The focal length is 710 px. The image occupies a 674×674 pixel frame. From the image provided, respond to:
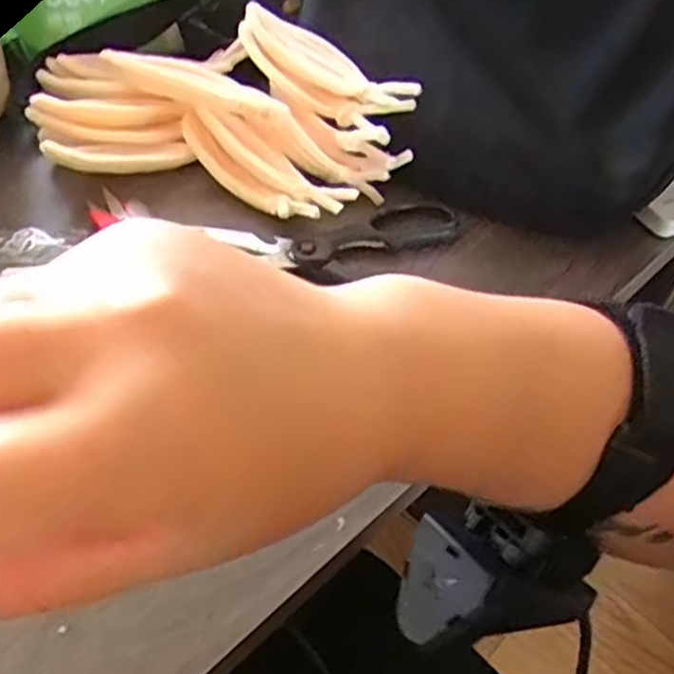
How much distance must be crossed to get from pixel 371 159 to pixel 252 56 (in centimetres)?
11.8

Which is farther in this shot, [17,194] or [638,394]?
[17,194]

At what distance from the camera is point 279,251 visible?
44.9cm

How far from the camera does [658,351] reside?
0.222 m

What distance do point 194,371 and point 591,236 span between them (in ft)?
1.562

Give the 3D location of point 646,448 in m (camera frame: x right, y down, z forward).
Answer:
(0.096, 0.035, 0.220)

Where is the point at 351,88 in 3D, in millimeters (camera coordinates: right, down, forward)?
(10, -173, 492)

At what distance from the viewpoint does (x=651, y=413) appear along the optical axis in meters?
0.219

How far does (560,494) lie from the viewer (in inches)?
8.83

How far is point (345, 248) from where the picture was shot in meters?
0.449

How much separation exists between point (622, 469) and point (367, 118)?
0.327m

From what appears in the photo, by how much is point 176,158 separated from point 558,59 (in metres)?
0.287

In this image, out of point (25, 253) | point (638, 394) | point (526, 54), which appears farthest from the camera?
point (526, 54)

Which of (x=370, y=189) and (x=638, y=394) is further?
(x=370, y=189)

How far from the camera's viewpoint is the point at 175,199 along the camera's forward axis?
48.3 centimetres

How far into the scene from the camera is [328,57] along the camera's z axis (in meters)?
0.505

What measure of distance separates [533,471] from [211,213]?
0.317 meters

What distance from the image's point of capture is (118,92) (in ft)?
1.639

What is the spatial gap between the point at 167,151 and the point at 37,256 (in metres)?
0.116

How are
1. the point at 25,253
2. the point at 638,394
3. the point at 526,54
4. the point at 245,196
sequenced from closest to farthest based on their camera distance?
the point at 638,394
the point at 25,253
the point at 245,196
the point at 526,54

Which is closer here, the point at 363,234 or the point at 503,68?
the point at 363,234

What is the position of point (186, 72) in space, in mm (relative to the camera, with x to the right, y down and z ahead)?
(-107, -189, 507)

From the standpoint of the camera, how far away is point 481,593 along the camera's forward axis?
217 mm
